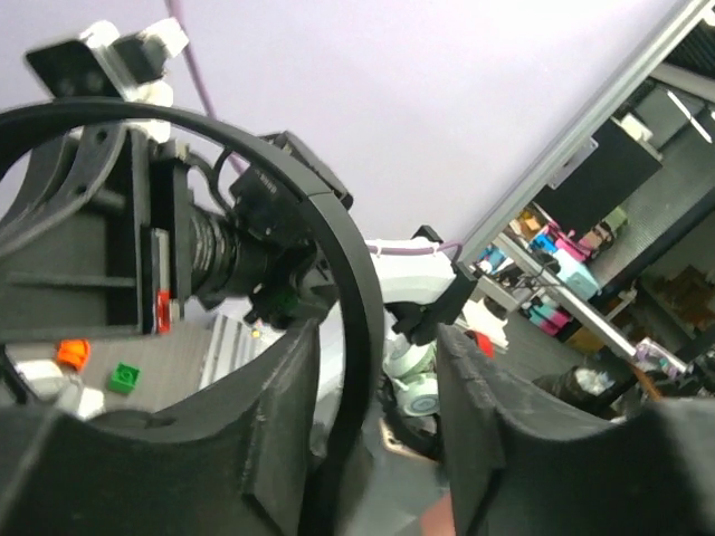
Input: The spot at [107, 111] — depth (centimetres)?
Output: 15.0 cm
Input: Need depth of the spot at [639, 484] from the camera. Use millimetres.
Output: 34 mm
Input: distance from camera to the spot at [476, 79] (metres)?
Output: 0.692 m
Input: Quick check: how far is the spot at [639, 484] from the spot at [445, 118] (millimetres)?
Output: 733 mm
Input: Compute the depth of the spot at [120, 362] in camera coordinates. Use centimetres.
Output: 70.2 cm
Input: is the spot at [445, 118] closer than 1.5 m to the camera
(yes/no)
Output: yes
